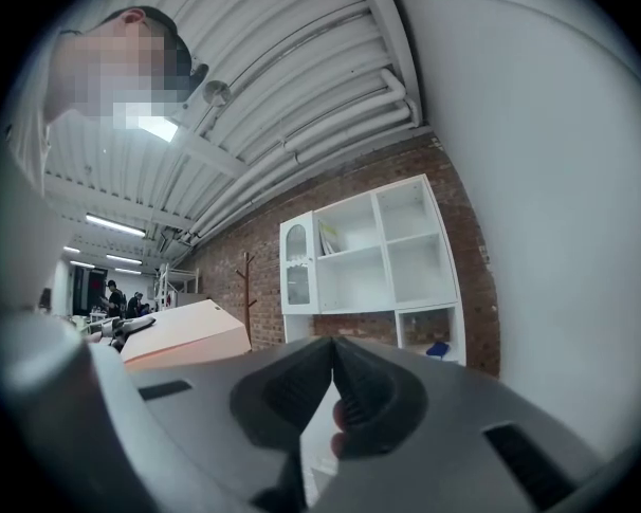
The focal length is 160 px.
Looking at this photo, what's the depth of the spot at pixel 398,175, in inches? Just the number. 43.3
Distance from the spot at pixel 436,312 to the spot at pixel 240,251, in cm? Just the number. 223.4
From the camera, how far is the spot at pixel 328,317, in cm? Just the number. 119.5
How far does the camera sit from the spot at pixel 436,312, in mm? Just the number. 809
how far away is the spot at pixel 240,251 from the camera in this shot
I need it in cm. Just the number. 207.1
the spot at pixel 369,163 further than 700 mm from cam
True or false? True.
